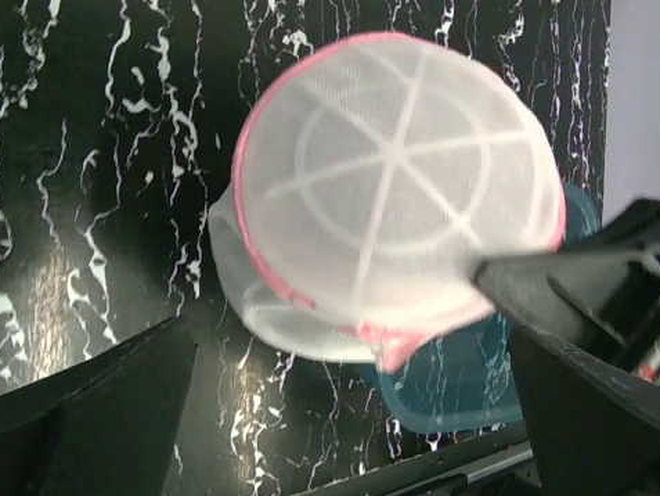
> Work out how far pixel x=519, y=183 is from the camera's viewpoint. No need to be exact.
25 cm or so.
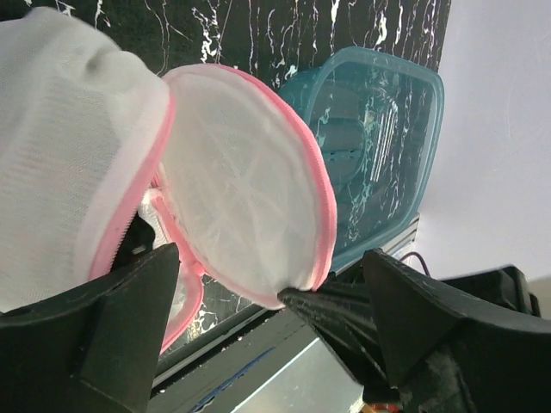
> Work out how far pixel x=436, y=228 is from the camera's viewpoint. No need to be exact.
83 cm or so.
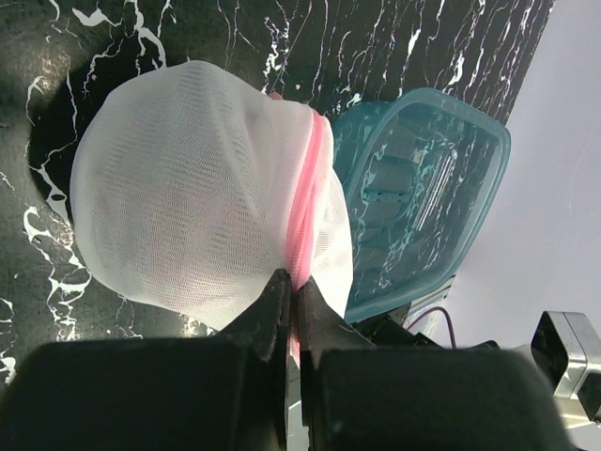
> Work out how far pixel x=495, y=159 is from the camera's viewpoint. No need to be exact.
54 cm or so.
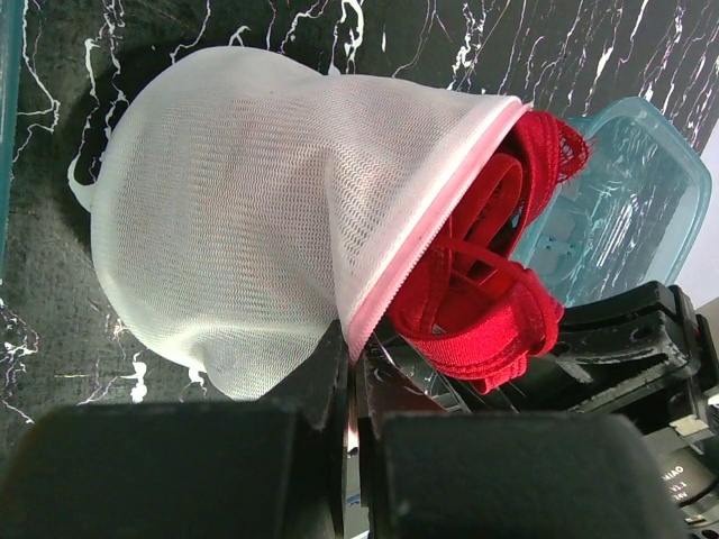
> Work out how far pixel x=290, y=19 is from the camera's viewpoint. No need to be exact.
22 cm or so.
